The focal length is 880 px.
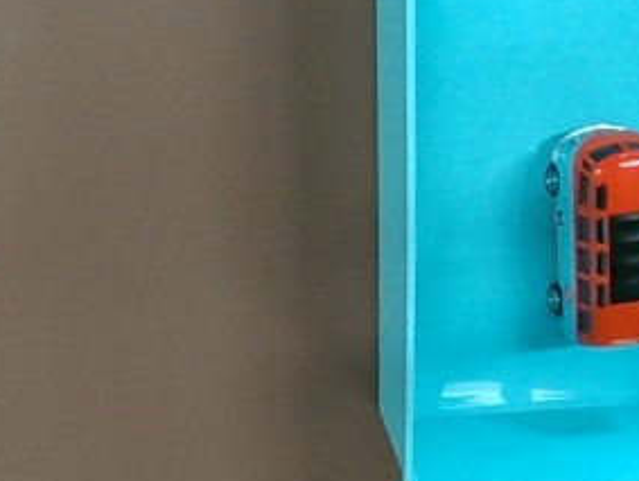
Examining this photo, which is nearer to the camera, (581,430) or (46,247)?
(46,247)

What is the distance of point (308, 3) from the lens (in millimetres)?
503

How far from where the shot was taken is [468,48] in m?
0.525

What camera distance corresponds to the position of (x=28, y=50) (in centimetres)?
48.0

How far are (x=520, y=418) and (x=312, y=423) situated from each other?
0.423 feet

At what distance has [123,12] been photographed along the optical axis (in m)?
0.485

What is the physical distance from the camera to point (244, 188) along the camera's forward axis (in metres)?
0.516

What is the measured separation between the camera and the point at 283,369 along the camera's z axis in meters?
0.541

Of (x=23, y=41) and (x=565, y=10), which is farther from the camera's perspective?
(x=565, y=10)

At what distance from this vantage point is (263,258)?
52.6 centimetres

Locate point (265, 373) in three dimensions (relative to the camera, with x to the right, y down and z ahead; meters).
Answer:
(-0.034, 0.083, 0.539)

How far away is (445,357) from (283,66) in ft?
0.672

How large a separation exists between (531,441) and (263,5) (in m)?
0.296

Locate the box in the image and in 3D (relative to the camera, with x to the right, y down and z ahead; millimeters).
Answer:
[506,75], at (104, -93, 531)

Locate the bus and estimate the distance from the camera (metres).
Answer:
(624,235), 0.485 metres

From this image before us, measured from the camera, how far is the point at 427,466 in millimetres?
500

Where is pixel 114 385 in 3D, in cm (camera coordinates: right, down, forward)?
(-12.6, 8.9, 52.4)

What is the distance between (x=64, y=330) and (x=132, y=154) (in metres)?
0.114

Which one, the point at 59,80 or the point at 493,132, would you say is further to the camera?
the point at 493,132
